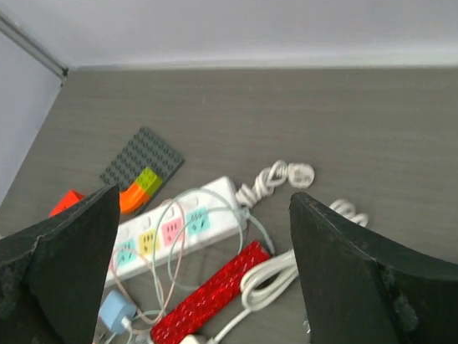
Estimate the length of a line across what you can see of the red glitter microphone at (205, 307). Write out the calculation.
True size ≈ 3.7 cm
Edges: (193, 293), (212, 316)
Apparent size = √((212 - 193)² + (316 - 293)²) = 30 px
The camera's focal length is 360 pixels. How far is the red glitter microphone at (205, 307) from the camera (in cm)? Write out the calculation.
Depth = focal length × true size / apparent size = 360 × 3.7 / 30 = 44.4 cm
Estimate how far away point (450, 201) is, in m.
0.416
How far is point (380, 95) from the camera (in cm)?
51.1
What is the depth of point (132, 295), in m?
0.544
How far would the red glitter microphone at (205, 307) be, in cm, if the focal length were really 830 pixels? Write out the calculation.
Depth = focal length × true size / apparent size = 830 × 3.7 / 30 = 102.4 cm
